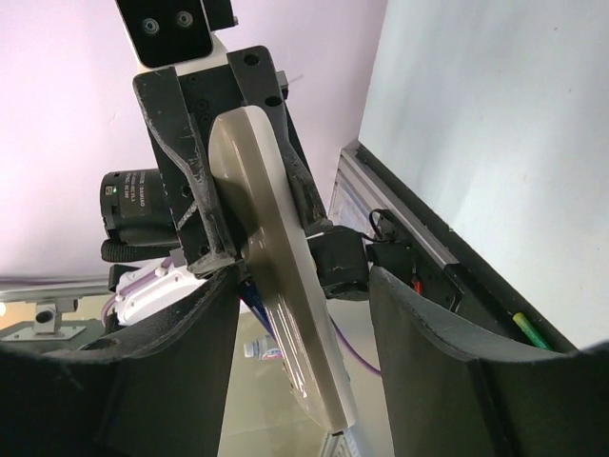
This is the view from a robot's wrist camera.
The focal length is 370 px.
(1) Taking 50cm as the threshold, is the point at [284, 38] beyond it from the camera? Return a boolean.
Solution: True
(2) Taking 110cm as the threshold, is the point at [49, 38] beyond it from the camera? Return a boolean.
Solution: False
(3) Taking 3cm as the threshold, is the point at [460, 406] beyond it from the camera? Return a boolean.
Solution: True
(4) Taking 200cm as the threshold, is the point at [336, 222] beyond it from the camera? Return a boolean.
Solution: False
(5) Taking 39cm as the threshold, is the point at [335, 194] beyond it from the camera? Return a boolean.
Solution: True
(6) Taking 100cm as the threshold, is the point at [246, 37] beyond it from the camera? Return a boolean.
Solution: False
